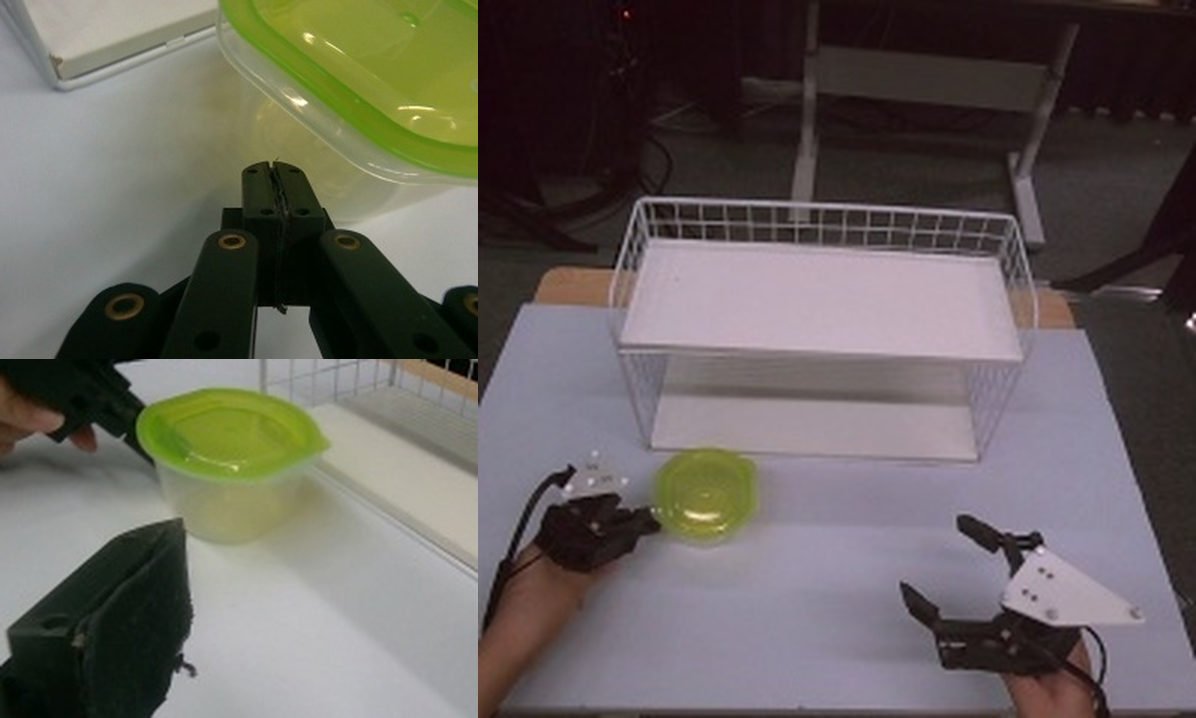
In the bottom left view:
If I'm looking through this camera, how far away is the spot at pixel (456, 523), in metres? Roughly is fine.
0.33

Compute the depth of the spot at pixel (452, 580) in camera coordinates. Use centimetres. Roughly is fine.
30

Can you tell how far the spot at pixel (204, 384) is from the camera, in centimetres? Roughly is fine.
54

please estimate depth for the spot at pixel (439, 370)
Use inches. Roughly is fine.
23

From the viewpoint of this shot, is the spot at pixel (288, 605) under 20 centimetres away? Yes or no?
no

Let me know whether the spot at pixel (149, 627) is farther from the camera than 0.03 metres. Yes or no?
yes

